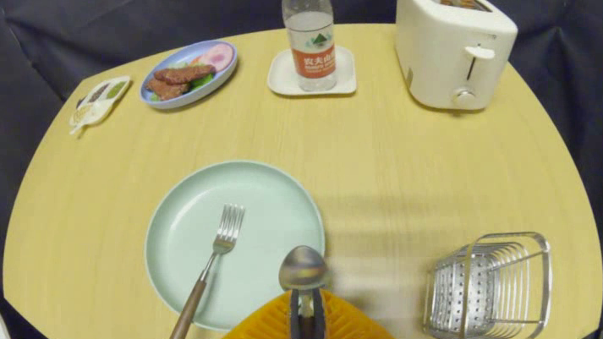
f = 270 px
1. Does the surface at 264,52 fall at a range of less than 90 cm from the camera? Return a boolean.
True
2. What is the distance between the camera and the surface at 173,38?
61.7 cm
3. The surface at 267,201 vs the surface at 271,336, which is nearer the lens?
The surface at 271,336
